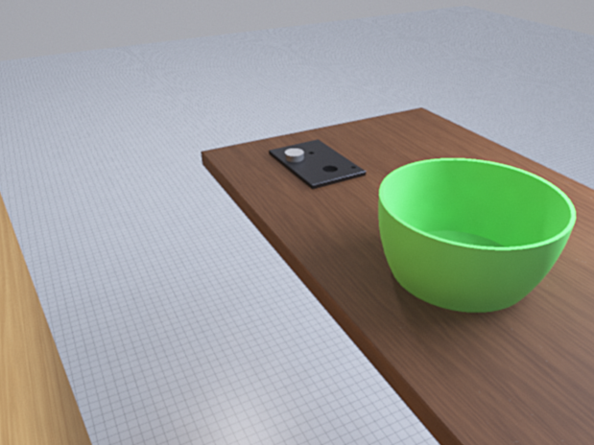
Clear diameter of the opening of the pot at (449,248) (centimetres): 21.0 centimeters
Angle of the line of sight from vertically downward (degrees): 59 degrees
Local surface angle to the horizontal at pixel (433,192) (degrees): 80 degrees
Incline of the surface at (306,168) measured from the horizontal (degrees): 0 degrees
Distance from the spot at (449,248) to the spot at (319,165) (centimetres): 41.7 centimeters
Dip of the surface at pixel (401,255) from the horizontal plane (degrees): 80 degrees
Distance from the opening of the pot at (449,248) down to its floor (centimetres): 9.9 centimeters
